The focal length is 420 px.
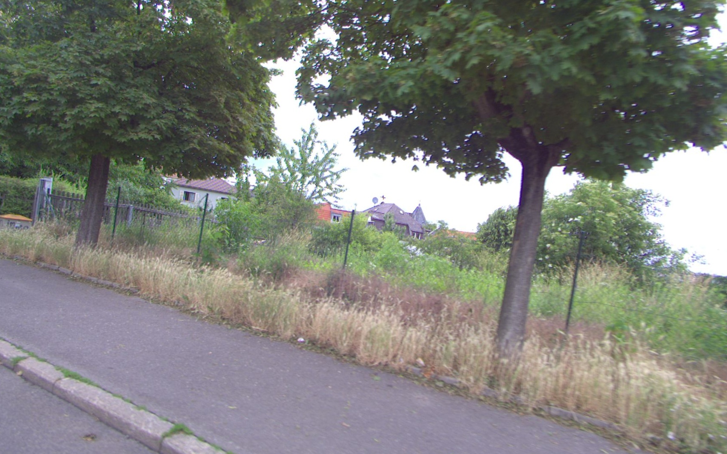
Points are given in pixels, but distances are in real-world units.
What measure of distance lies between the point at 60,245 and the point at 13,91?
3.10 m

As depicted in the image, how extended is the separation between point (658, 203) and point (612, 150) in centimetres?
1259

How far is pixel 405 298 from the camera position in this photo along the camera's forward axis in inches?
228

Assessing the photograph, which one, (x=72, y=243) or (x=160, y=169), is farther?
(x=72, y=243)

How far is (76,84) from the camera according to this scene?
5903 millimetres

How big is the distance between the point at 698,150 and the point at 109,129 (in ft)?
23.2

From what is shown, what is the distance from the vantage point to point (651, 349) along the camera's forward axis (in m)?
4.36

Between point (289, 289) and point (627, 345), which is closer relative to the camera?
point (627, 345)

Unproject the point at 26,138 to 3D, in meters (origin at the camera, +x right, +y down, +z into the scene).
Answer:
(-5.38, -1.36, 6.74)

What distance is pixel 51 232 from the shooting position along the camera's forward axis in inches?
395

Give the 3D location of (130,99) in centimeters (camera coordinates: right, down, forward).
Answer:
(-337, -176, 615)

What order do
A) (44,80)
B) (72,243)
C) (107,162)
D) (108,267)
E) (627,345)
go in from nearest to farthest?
1. (627,345)
2. (44,80)
3. (108,267)
4. (107,162)
5. (72,243)

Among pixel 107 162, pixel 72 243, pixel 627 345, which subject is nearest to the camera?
pixel 627 345

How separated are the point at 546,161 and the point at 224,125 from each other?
5753 mm

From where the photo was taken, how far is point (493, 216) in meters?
60.5

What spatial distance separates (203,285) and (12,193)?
11519mm

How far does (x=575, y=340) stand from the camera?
4747mm

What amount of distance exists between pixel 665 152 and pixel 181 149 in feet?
20.9

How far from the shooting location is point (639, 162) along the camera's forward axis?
3.41 m

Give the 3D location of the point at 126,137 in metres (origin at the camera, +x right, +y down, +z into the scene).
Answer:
(-3.52, -1.27, 6.28)

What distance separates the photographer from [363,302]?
5.91 metres

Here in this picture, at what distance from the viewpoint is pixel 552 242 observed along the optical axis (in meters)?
13.6

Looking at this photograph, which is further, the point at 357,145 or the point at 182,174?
the point at 182,174
